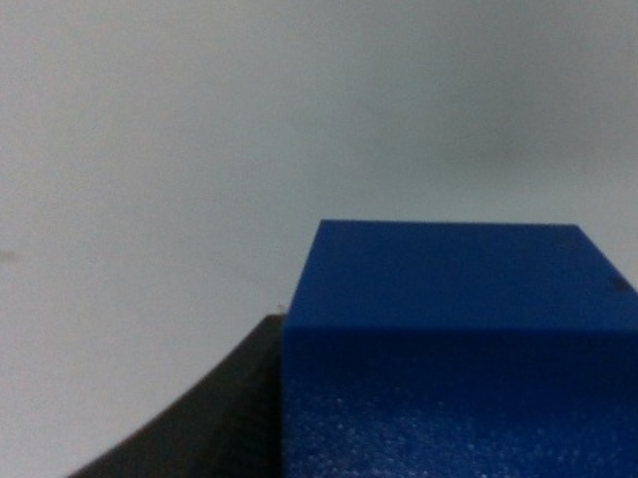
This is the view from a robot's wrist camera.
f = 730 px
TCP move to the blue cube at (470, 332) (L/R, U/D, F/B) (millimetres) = 2 right, then 13 up, then 5 back
